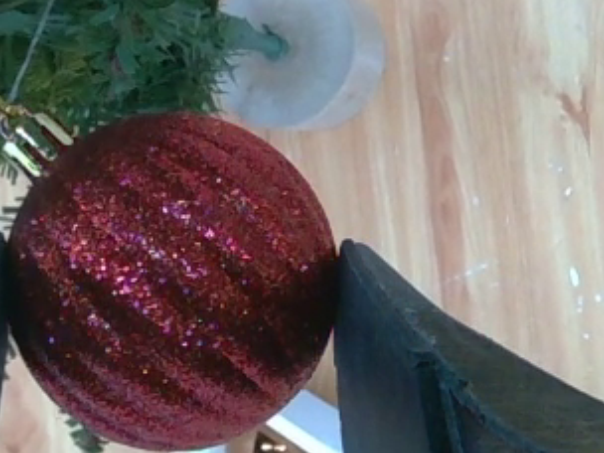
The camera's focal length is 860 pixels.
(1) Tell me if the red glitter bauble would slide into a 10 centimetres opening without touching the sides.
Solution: Yes
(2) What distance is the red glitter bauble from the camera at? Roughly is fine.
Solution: Roughly 13 centimetres
